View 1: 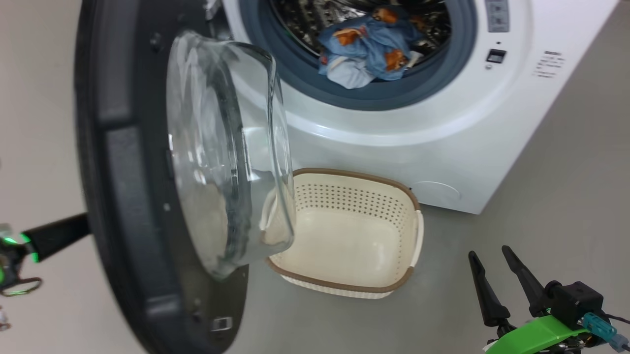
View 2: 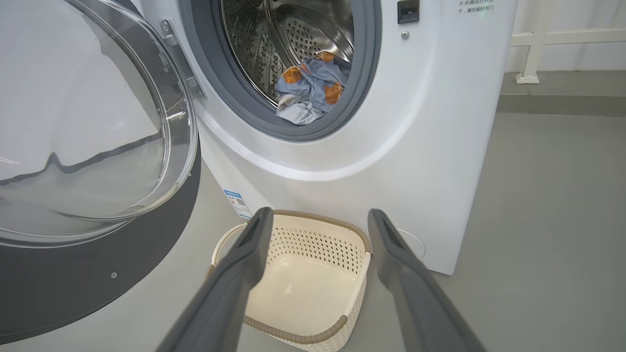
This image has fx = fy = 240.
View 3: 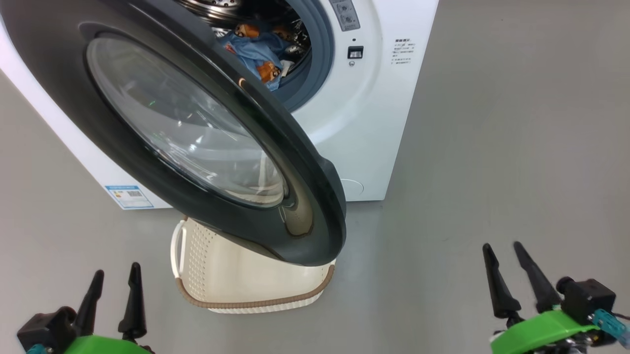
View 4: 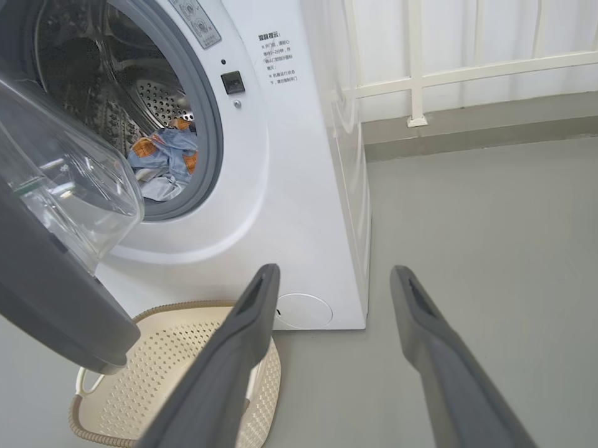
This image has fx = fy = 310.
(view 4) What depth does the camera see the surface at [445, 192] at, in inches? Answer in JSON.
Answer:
{"estimate_in": 32.4}
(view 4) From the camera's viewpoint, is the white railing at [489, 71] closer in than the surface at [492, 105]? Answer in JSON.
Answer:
{"estimate": true}
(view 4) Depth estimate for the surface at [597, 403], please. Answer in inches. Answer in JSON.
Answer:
{"estimate_in": 13.8}
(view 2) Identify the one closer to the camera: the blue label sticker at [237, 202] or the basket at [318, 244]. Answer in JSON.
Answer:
{"estimate": "basket"}
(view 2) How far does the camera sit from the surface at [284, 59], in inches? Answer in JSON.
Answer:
{"estimate_in": 25.7}
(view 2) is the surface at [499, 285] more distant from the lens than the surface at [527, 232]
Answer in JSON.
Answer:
{"estimate": false}
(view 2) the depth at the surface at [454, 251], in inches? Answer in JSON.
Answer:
{"estimate_in": 15.5}
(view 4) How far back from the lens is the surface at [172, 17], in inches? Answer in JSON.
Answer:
{"estimate_in": 12.2}
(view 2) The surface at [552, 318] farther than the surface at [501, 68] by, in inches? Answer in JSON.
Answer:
{"estimate_in": 5.6}
